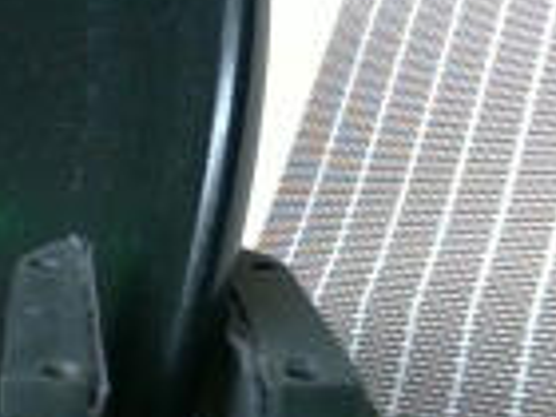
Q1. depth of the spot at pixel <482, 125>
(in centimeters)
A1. 23.5 cm

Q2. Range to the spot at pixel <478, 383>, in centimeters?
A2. 19.8 cm

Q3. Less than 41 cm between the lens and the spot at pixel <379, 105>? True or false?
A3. true

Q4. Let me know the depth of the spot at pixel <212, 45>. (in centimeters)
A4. 8.6 cm

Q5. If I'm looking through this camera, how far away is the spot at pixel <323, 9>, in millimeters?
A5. 286 mm

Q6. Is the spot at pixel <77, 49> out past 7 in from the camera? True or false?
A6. false

